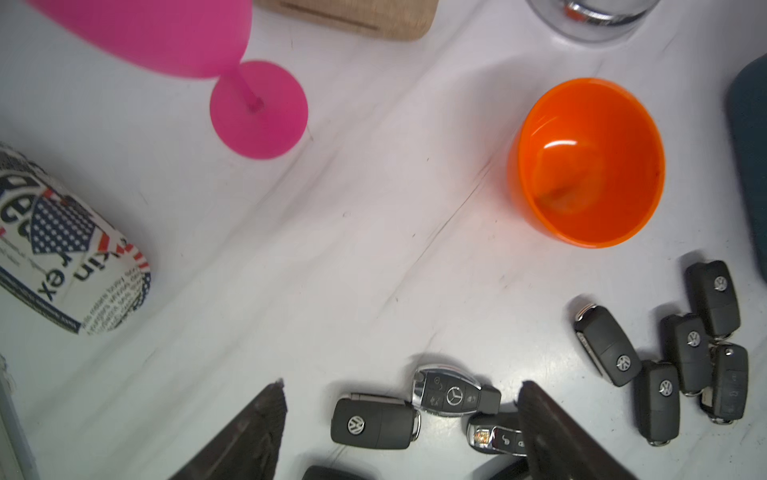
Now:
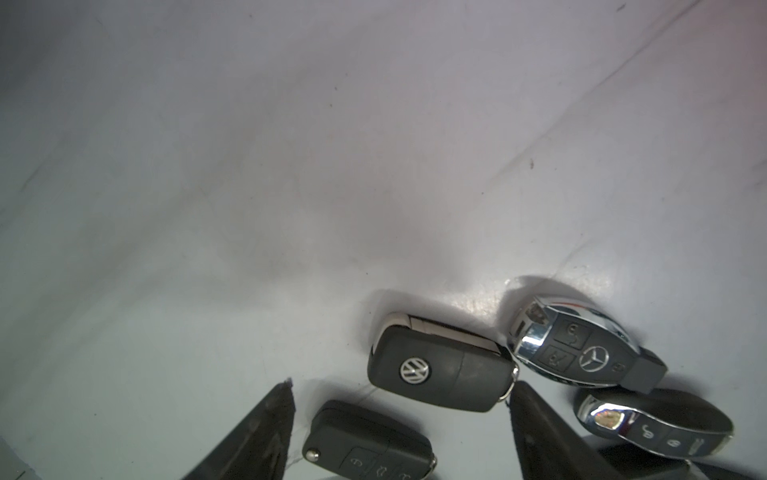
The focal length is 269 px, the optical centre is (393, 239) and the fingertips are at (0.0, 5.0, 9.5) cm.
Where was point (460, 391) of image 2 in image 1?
[385, 434]
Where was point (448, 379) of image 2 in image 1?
[376, 426]
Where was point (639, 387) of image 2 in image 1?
[490, 410]
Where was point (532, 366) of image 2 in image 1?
[425, 409]
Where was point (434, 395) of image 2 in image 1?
[370, 440]
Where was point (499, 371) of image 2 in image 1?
[406, 416]
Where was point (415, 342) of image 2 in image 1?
[353, 406]
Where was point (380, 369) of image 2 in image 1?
[336, 428]
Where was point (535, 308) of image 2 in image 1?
[416, 372]
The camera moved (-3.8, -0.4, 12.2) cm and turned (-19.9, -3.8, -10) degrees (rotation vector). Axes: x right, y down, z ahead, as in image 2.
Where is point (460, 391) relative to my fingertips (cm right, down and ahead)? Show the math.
Match in image 1: (385, 434)
Lens distortion: small
With the camera's turn undone = (385, 434) rotated by (19.9, 3.8, 10) degrees = (382, 314)
Disparity in x = 382 - 460 = -78 px
Pixels from centre = 382 - 393 = -11 px
Depth = (focal length * move right - pixels from centre * move ahead) / disparity = (269 * (-3.8) - (-11) * 12.2) / (-78) = (-1022.2 - (-134.2)) / (-78) = -888 / (-78) = 11.4 cm
Right of the camera ~ 2.8 cm
Down from the camera ~ 6.0 cm
From the fingertips = (right, down, depth) - fingertips = (2.8, 6.0, 11.4) - (0.0, 5.0, 9.5) = (2.8, 1.0, 1.9) cm
Is that point where the fingertips would close? maybe
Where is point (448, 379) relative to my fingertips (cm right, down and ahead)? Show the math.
Match in image 1: (376, 426)
Lens distortion: small
With the camera's turn undone = (376, 426) rotated by (19.9, 3.8, 10) degrees = (375, 307)
Disparity in x = 375 - 448 = -73 px
Pixels from centre = 375 - 393 = -18 px
Depth = (focal length * move right - pixels from centre * move ahead) / disparity = (269 * (-3.8) - (-18) * 12.2) / (-73) = (-1022.2 - (-219.6)) / (-73) = -802.6 / (-73) = 11.0 cm
Right of the camera ~ 2.2 cm
Down from the camera ~ 5.3 cm
From the fingertips = (right, down, depth) - fingertips = (2.2, 5.3, 11.0) - (0.0, 5.0, 9.5) = (2.2, 0.3, 1.5) cm
Is that point where the fingertips would close? maybe
